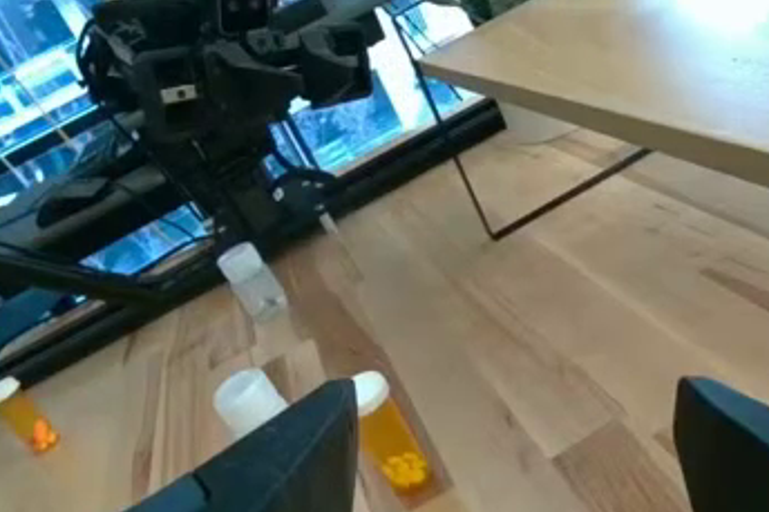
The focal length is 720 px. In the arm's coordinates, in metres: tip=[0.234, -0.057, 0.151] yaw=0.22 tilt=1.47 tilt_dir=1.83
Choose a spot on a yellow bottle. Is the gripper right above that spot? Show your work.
Yellow bottle: at (387, 439)
Where the gripper would land: below the image
Offset right in the image ≈ -0.100 m
Offset up in the image ≈ 0.183 m
Image right, in the arm's axes = (cos(yaw), sin(yaw)) = (cos(0.22), sin(0.22)) = (0.976, 0.218)
Image up, in the arm's axes = (-sin(yaw), cos(yaw)) = (-0.218, 0.976)
Move = offset right × image right + offset up × image up = -0.100 × (0.976, 0.218) + 0.183 × (-0.218, 0.976) = (-0.137, 0.157) m
Goal = tip + move = (0.234, -0.057) + (-0.137, 0.157) = (0.097, 0.100) m
Distance to move = √((-0.137)² + 0.157²) = 0.208 m
Lined up (within 0.02 m)? 0.208 ≥ 0.02, so no
